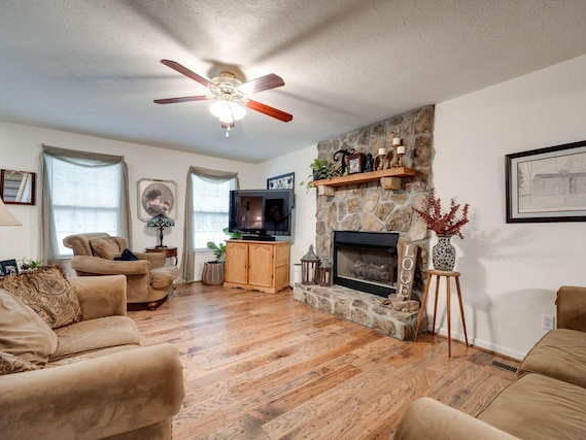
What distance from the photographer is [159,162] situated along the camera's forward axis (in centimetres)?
447

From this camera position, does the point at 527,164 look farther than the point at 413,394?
Yes

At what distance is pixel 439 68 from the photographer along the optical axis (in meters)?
2.07

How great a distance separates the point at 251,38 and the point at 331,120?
1576mm

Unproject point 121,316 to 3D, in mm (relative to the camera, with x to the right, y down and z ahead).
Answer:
(-1183, 666, 1814)

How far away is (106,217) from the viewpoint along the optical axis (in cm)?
407

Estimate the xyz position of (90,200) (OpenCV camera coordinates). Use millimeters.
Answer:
(-3033, -293, 3945)

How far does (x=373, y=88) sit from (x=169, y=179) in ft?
12.0

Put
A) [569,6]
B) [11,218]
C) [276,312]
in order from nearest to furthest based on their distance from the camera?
[569,6] < [11,218] < [276,312]

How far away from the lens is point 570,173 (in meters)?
1.93

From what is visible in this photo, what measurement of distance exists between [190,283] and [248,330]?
94.9 inches

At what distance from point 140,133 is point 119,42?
2.16 metres

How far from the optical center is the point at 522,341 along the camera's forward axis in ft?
6.98

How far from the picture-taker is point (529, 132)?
2125 millimetres

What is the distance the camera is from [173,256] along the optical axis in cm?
427

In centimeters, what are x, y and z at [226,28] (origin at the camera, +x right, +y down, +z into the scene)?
(-43, -122, 168)

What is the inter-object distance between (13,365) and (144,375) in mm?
418

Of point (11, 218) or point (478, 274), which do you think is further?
point (478, 274)

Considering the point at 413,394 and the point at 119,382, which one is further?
the point at 413,394

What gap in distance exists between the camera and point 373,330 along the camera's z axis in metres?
2.70

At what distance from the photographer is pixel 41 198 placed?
356cm

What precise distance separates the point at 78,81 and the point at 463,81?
3.41 metres

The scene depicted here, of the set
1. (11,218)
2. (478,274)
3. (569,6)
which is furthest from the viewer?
(478,274)
